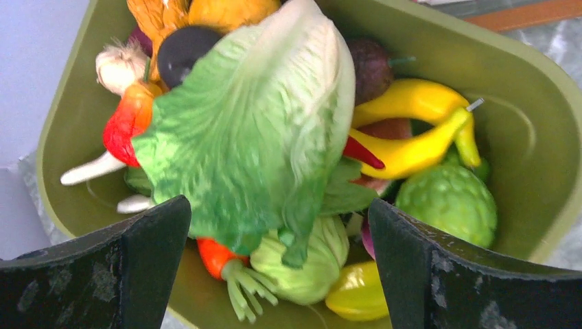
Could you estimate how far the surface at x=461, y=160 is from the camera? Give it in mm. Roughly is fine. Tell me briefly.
Around 237 millimetres.
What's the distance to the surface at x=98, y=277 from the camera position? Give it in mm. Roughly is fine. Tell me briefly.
The depth is 78 millimetres.
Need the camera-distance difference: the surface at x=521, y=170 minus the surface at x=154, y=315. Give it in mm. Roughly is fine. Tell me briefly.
Looks like 104 millimetres.
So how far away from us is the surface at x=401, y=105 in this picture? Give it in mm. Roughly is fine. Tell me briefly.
256 millimetres, roughly.
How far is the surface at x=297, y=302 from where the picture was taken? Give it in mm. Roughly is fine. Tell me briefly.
Somewhere near 283 millimetres.
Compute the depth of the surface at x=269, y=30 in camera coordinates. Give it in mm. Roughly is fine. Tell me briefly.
Looks like 181 millimetres.
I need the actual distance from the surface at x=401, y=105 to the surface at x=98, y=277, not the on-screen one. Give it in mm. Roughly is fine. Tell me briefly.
The distance is about 246 millimetres.
